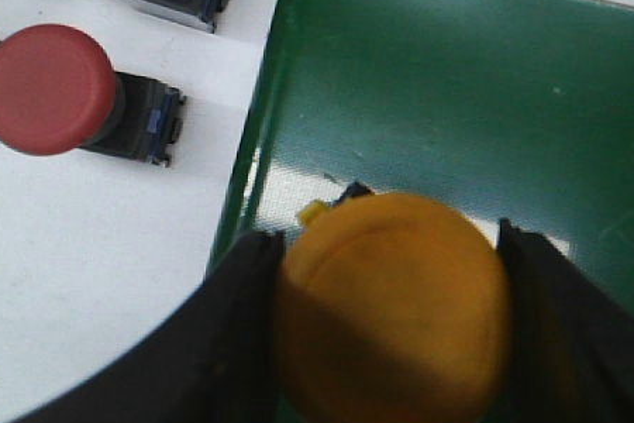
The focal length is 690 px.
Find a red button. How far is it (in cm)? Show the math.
Location: (45, 93)
Endpoints: (17, 32), (75, 147)
Span in the image = √((75 - 17)² + (147 - 32)²) = 129 px
True span ≈ 3.7 cm
Depth = focal length · true span / span in the image = 690 · 3.7 / 129 = 19.8 cm
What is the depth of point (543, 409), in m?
0.098
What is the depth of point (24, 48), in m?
0.197
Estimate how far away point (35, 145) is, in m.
0.195
